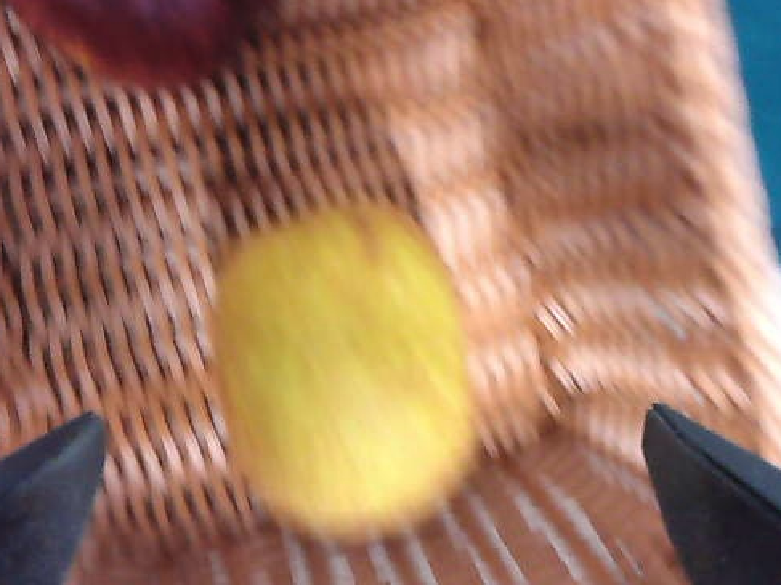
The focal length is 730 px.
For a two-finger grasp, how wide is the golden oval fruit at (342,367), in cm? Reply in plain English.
Measured across, the golden oval fruit at (342,367) comes to 5.3 centimetres.
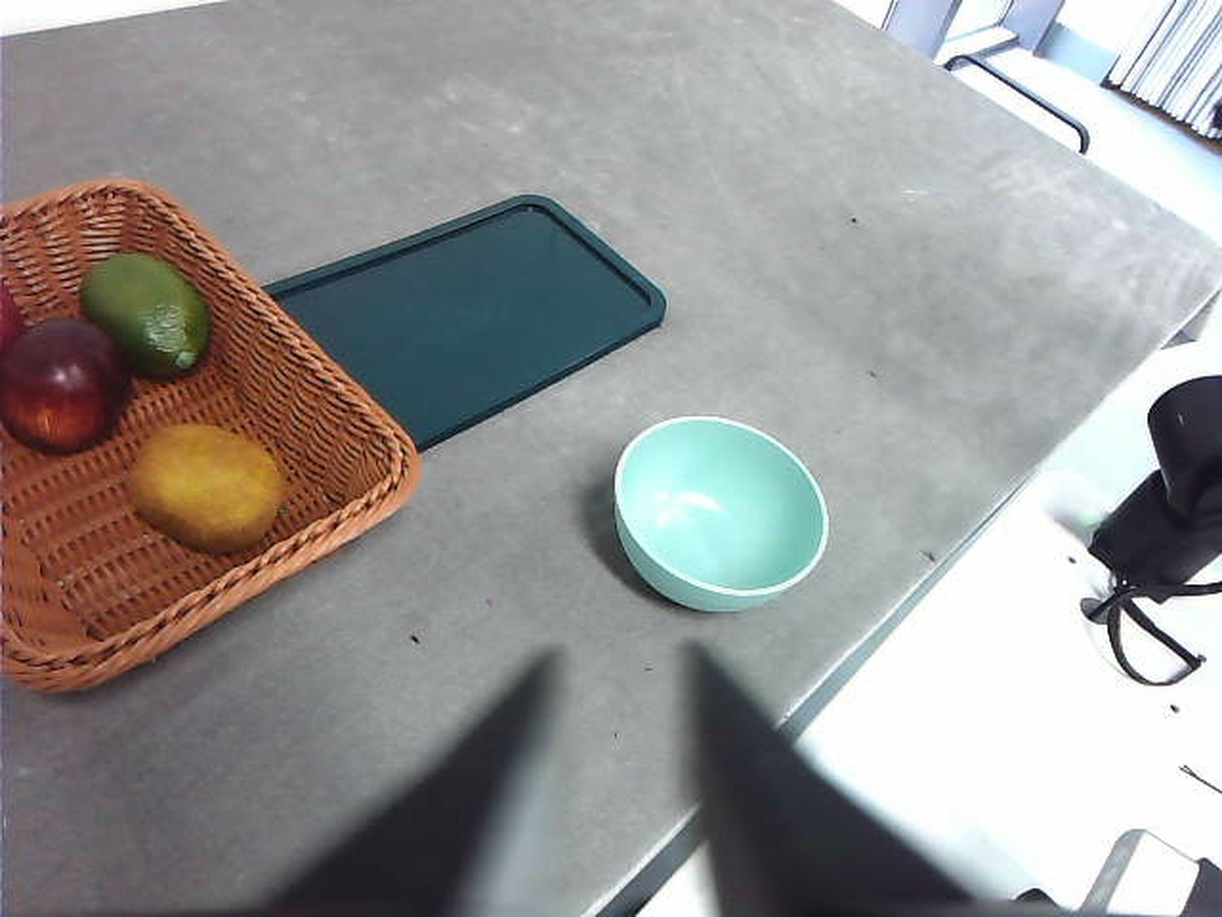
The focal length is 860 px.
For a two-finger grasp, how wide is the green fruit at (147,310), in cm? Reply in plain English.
Measured across, the green fruit at (147,310) comes to 5.0 centimetres.
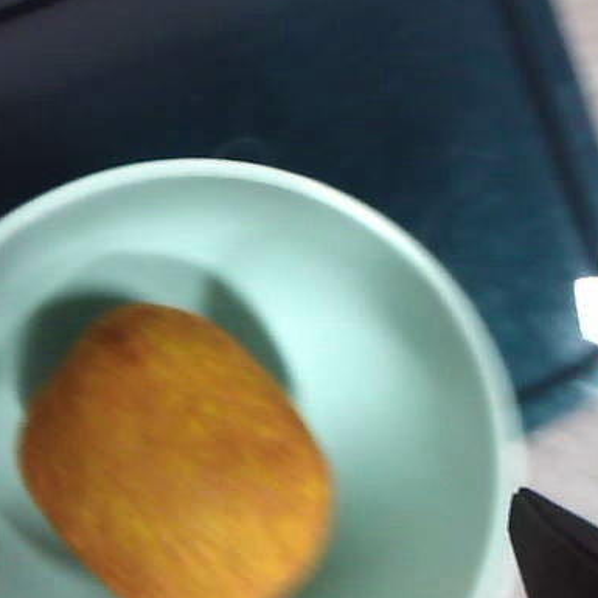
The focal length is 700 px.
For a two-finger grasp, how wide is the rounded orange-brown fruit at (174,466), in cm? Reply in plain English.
Measured across, the rounded orange-brown fruit at (174,466) comes to 7.0 centimetres.
